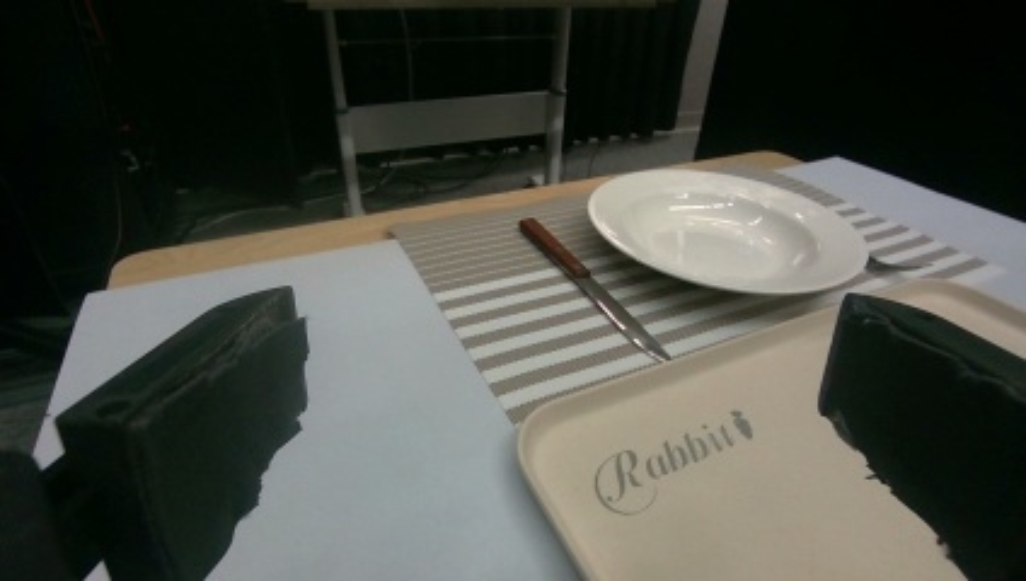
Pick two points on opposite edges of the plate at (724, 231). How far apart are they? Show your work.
Physical span ≈ 20.5 cm
Opposite edges: (588, 205), (865, 260)
Span in the image = √((865 - 588)² + (260 - 205)²) = 282 px
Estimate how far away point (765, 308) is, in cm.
37.8
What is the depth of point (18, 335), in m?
1.094
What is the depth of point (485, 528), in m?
0.232
